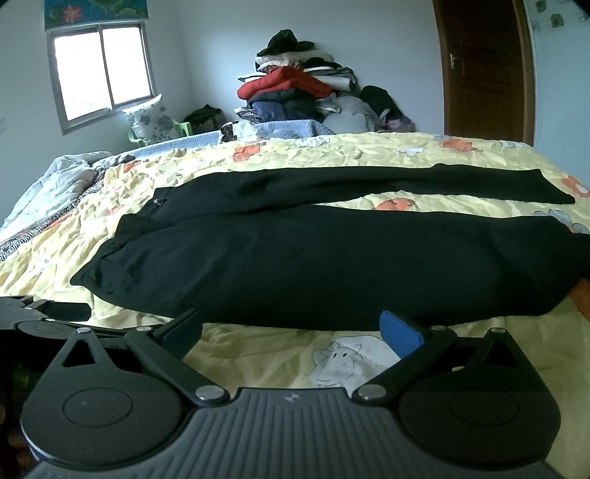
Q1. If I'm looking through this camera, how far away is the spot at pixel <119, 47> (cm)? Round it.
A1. Approximately 173 cm.

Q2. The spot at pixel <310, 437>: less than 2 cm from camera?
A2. No.

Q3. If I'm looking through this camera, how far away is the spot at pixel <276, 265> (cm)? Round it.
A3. 28 cm or so.

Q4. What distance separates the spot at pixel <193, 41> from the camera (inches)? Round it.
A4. Looks like 91 in.

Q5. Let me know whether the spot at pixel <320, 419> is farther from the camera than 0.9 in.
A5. Yes.

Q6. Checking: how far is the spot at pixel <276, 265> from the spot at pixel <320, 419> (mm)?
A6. Around 233 mm.

